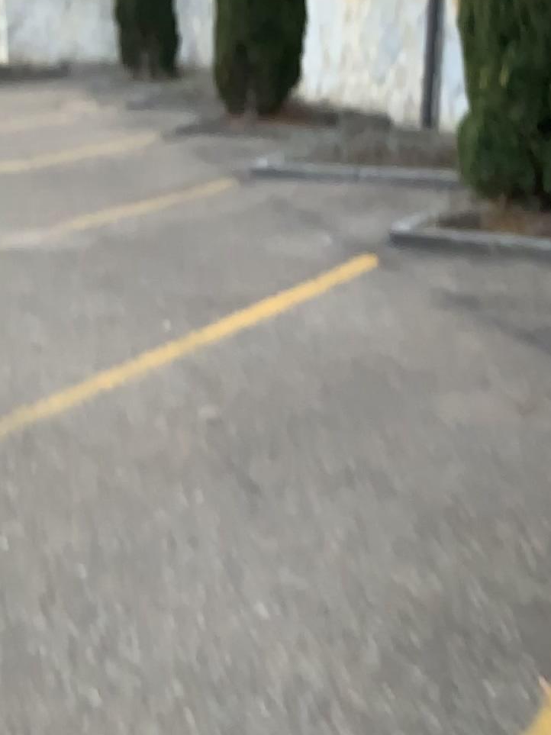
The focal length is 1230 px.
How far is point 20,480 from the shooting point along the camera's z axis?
13.0 feet

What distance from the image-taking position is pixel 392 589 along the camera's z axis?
10.6 feet

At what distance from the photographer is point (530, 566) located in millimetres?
3392

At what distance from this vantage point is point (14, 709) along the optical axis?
269 cm

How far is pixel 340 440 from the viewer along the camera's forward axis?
4328 millimetres

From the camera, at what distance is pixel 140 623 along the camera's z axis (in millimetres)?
3051

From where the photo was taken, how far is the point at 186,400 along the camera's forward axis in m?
4.74
